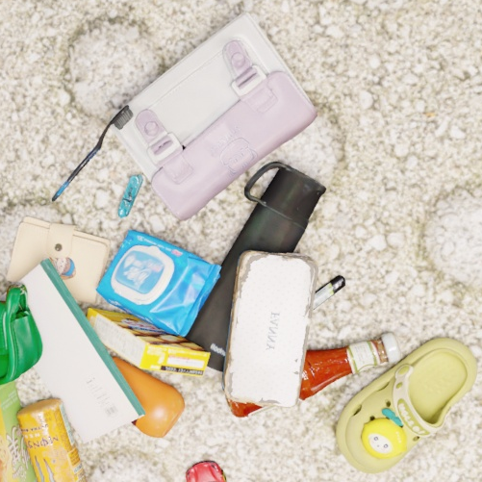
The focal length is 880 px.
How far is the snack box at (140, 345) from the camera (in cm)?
100.3
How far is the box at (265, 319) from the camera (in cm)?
97.2
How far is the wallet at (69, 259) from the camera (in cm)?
107.6
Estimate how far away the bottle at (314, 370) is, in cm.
103.2
